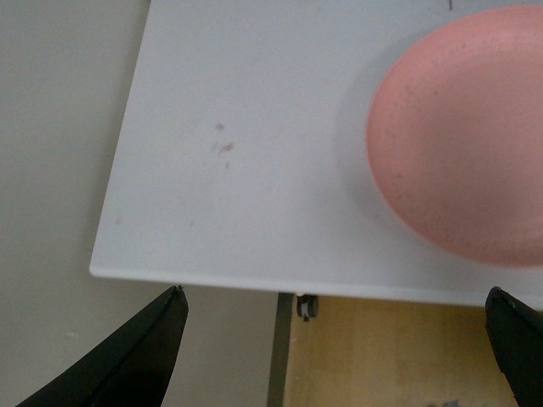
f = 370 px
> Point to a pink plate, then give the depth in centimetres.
(488,133), 31.5 centimetres
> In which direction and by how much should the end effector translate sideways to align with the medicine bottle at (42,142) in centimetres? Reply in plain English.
I can't see the medicine bottle here.
